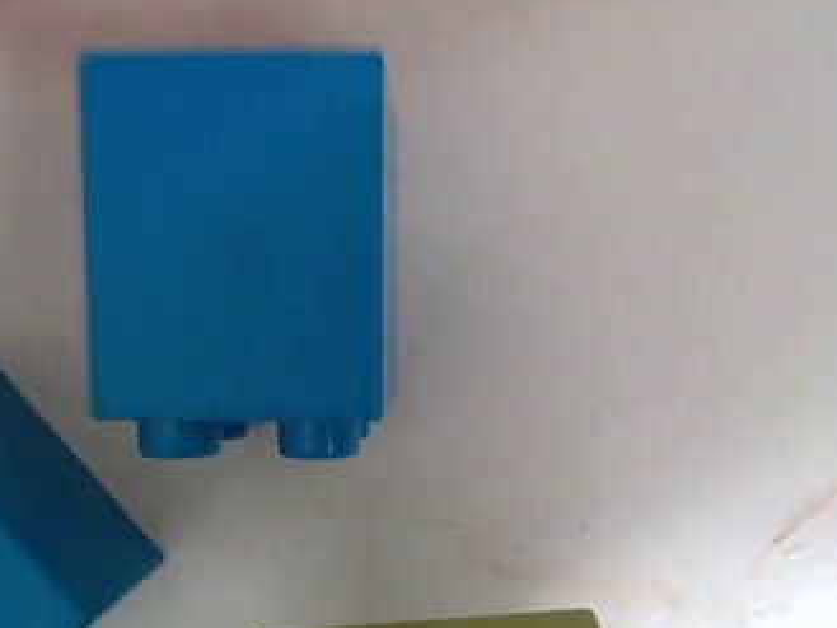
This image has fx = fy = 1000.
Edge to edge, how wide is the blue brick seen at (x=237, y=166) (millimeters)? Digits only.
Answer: 32
